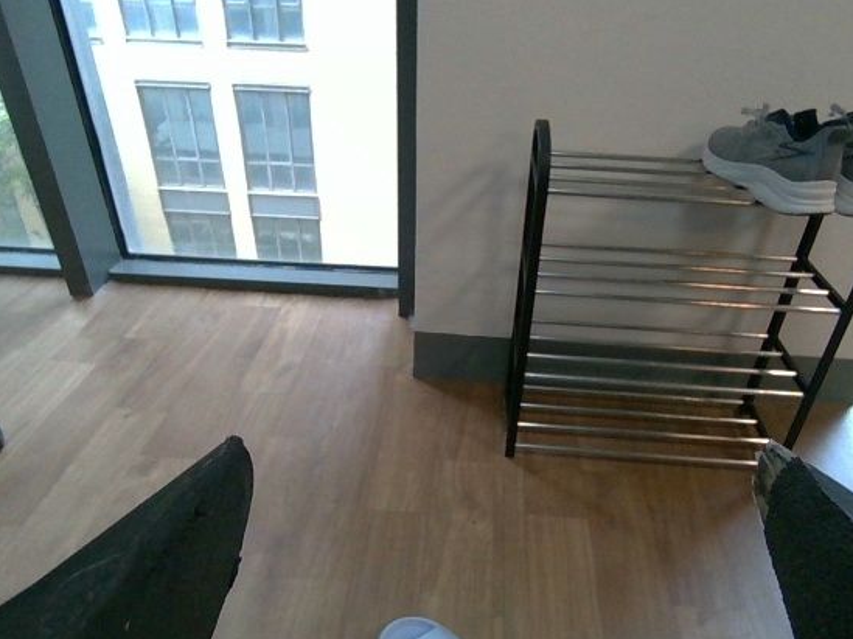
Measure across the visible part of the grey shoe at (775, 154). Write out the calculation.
True size ~ 10.7 cm
Edges: (763, 202), (787, 112)
Apparent size = sqrt((787 - 763)**2 + (202 - 112)**2) = 93 px
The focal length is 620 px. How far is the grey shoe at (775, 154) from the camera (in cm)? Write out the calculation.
Distance = focal length * true size / apparent size = 620 * 10.7 / 93 = 71.3 cm
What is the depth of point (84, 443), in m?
1.018
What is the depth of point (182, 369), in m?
1.189
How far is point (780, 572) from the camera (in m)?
0.087
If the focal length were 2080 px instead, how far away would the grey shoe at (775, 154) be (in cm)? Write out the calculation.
Distance = focal length * true size / apparent size = 2080 * 10.7 / 93 = 239.3 cm
